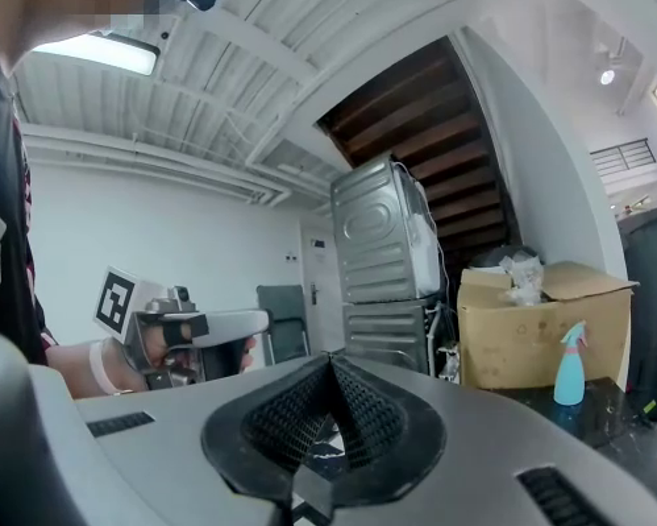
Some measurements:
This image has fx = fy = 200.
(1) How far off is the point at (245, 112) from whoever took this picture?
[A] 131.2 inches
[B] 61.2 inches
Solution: B
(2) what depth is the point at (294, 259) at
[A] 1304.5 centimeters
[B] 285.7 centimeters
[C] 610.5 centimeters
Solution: B
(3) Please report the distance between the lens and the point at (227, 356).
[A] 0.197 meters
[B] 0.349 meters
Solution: A
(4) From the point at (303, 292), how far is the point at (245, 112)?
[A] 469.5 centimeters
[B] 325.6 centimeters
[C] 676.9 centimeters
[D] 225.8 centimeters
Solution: D
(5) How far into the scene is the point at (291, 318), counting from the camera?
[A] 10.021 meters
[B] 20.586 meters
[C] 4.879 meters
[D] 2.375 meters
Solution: D
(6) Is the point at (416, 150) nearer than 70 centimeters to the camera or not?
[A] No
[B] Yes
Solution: A
